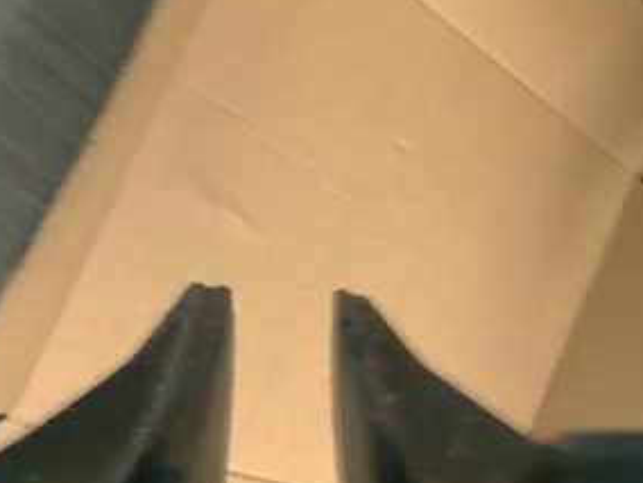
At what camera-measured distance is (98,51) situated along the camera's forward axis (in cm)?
27.5

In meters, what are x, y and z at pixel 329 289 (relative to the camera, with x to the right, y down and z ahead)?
(0.003, 0.018, 0.342)

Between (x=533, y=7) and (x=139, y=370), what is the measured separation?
1.000 ft

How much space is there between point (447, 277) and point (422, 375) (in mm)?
275

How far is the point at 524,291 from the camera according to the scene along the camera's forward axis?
402 millimetres

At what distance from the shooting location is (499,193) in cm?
38.2

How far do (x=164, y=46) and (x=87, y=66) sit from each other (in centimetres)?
2.5

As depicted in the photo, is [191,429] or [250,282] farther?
[250,282]

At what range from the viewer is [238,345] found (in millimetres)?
326

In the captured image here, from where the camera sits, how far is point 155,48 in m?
0.28

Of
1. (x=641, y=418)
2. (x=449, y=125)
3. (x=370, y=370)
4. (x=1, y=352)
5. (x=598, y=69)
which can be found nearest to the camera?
(x=370, y=370)

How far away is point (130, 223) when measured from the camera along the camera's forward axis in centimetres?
29.2

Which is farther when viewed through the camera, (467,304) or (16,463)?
(467,304)

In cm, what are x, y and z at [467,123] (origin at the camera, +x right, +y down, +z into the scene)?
(5.9, -4.8, 36.3)

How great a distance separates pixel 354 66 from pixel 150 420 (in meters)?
0.25

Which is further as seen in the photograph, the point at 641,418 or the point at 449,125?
the point at 641,418

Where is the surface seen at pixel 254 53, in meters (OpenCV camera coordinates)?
(-0.023, -0.064, 0.302)

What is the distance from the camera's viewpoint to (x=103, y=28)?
27.4 cm

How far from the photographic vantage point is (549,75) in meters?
0.38

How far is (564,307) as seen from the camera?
42.0 cm

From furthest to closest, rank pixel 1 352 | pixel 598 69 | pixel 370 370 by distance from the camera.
pixel 598 69, pixel 1 352, pixel 370 370

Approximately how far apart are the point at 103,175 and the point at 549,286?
222mm

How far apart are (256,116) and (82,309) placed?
0.289ft
